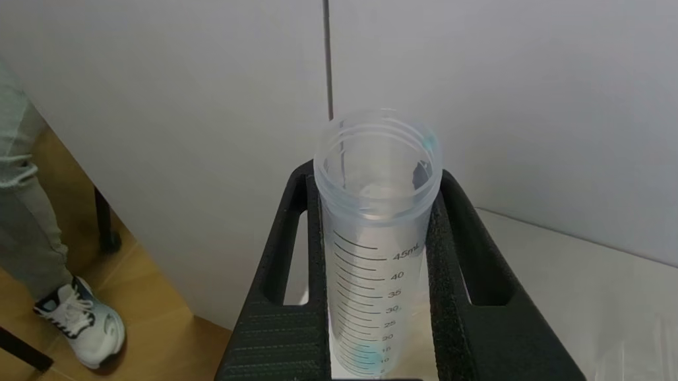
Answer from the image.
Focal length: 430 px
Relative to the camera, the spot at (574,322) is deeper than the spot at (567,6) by 8.3 centimetres.
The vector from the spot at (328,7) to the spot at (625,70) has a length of 17.8 centimetres.
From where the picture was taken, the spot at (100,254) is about 127.5 centimetres away.
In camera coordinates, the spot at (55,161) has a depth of 150.1 centimetres.
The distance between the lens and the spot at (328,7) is 27.5 centimetres.
